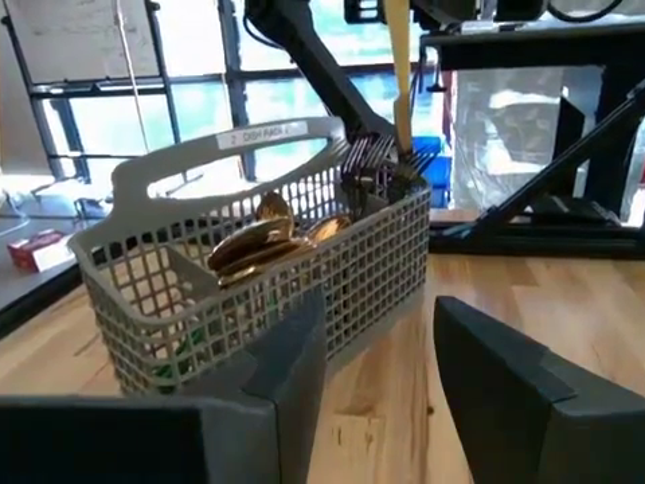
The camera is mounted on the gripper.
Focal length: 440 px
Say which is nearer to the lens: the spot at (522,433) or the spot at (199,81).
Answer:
spot at (522,433)
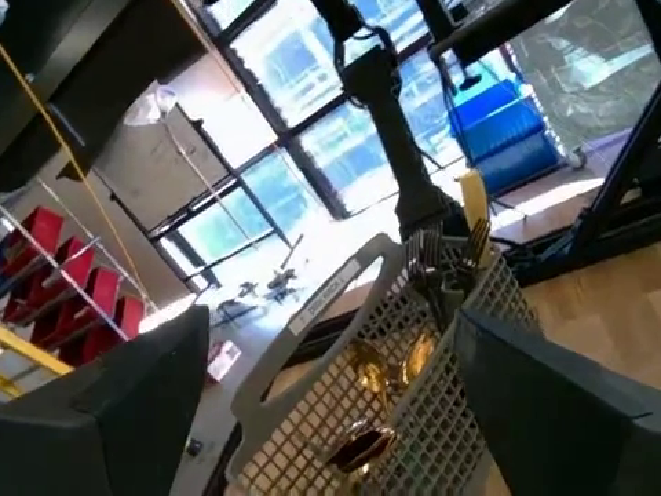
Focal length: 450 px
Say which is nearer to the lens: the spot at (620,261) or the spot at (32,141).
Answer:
spot at (620,261)
